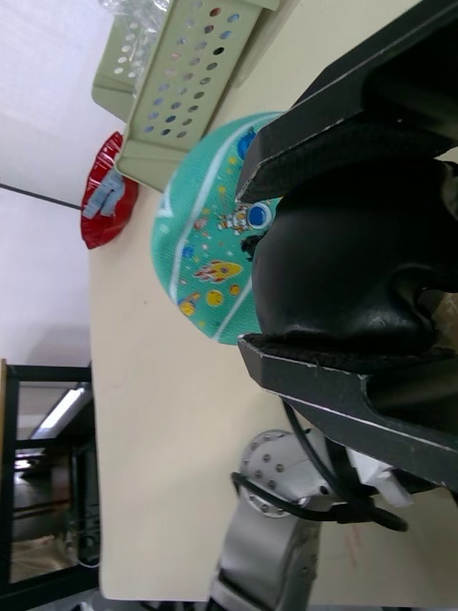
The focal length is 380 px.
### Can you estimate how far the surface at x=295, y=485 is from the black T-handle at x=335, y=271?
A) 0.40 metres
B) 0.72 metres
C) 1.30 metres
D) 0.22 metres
D

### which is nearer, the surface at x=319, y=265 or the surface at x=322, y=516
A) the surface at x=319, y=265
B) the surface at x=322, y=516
A

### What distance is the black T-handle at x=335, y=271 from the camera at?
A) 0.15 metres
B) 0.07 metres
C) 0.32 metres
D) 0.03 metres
B

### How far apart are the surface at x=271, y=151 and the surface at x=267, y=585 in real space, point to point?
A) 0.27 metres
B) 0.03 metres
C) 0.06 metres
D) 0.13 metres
A

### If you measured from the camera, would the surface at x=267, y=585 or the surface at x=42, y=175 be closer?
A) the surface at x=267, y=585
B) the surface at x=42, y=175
A

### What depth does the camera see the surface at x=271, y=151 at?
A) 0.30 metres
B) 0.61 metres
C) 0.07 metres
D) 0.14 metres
C

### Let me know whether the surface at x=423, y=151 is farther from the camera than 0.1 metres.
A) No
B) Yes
A

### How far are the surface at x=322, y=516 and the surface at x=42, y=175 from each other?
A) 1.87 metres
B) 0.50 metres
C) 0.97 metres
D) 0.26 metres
C

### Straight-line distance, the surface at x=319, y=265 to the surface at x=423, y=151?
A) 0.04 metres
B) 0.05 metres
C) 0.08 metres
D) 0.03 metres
D

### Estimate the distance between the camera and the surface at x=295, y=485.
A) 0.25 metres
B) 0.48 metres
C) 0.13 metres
A

